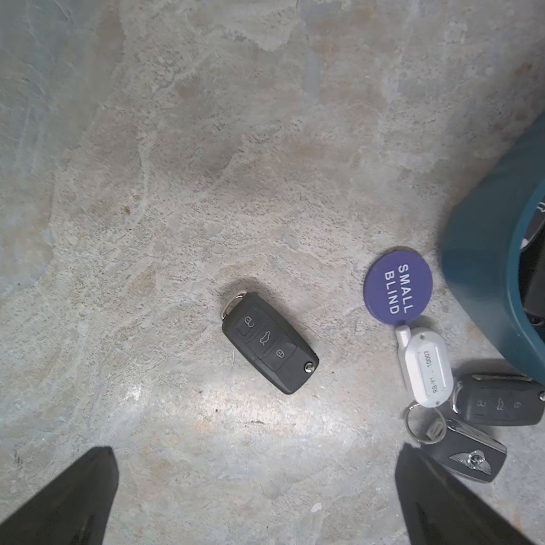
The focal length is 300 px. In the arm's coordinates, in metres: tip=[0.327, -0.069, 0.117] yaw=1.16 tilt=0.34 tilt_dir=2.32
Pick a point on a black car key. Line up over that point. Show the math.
Black car key: pixel (258, 330)
Where the gripper would land: (237, 349)
Offset right in the image: about 0.012 m
Offset up in the image: about 0.010 m
Image right, in the arm's axes = (cos(yaw), sin(yaw)) = (cos(1.16), sin(1.16)) = (0.399, 0.917)
Image up, in the arm's axes = (-sin(yaw), cos(yaw)) = (-0.917, 0.399)
Move = offset right * image right + offset up * image up = 0.012 * (0.399, 0.917) + 0.010 * (-0.917, 0.399) = (-0.004, 0.015) m
Goal = tip + move = (0.327, -0.069) + (-0.004, 0.015) = (0.323, -0.054) m
Distance to move = sqrt((-0.004)^2 + 0.015^2) = 0.016 m
Lined up before moving (within 0.02 m)? 0.016 < 0.02, so yes
